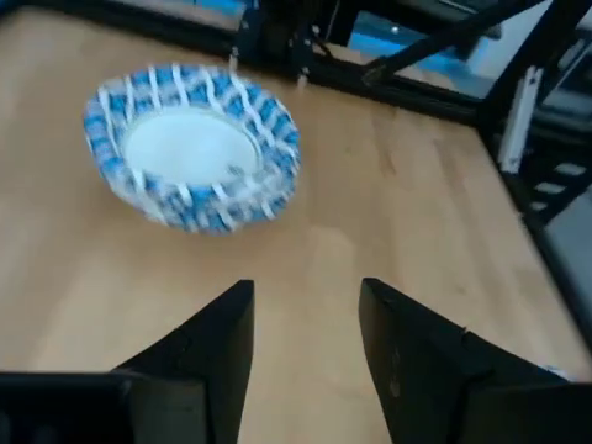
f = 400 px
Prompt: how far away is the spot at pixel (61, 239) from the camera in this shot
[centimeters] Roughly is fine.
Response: The spot at pixel (61, 239) is at a depth of 31 centimeters.

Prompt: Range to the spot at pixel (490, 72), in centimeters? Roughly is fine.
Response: In this image, the depth of the spot at pixel (490, 72) is roughly 73 centimeters.

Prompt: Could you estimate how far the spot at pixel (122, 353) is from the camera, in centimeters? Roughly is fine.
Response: Along the camera's viewing axis, the spot at pixel (122, 353) is 27 centimeters out.

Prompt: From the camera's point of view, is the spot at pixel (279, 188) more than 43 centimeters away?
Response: Nope.

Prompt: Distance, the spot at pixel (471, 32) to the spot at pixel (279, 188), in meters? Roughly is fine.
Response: Between the spot at pixel (471, 32) and the spot at pixel (279, 188), the distance is 0.47 meters.

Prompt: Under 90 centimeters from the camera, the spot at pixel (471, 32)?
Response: Yep.

